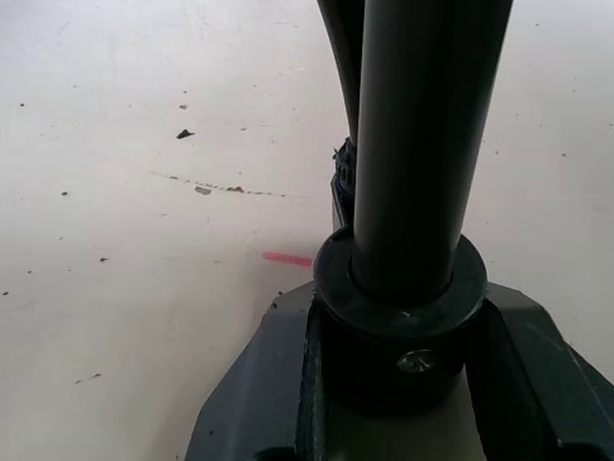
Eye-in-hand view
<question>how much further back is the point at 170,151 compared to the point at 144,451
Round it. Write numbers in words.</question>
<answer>six centimetres</answer>
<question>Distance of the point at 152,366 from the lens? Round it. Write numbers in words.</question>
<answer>ten centimetres</answer>
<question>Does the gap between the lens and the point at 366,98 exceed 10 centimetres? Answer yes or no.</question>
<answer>no</answer>
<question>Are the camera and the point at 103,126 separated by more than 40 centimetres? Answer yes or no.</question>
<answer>no</answer>
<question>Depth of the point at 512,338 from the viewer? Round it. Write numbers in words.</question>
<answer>seven centimetres</answer>
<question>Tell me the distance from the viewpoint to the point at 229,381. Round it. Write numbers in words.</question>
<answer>seven centimetres</answer>
